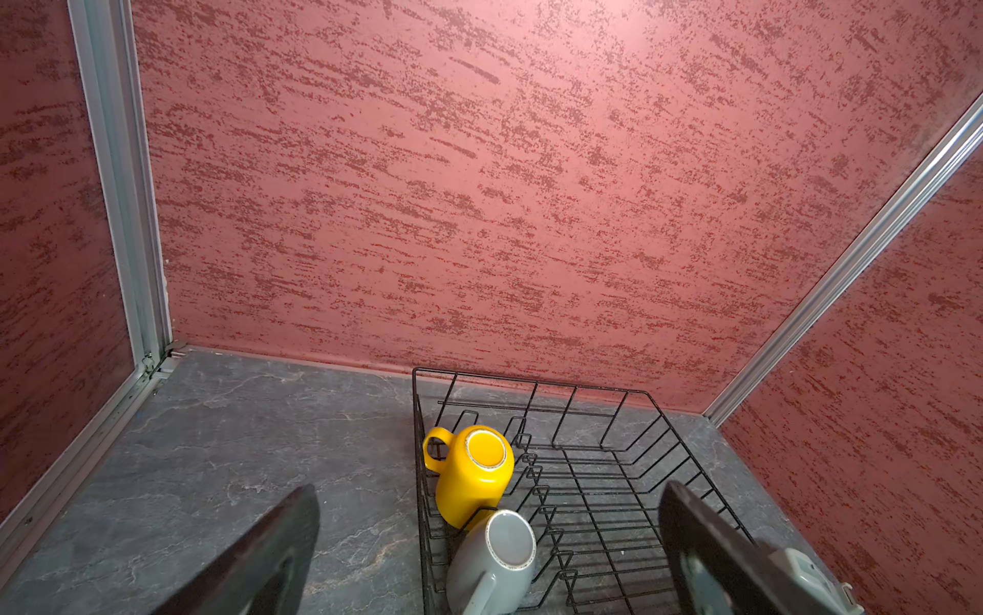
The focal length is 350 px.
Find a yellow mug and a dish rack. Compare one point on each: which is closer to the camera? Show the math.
Yellow mug: at (476, 468), depth ≈ 39.0 cm
Dish rack: at (599, 449), depth ≈ 63.3 cm
Compare the depths: 39.0 < 63.3
Closer to the camera: yellow mug
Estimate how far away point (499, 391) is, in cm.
69.3
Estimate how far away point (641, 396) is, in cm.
83.4
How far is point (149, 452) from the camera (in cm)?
39.9
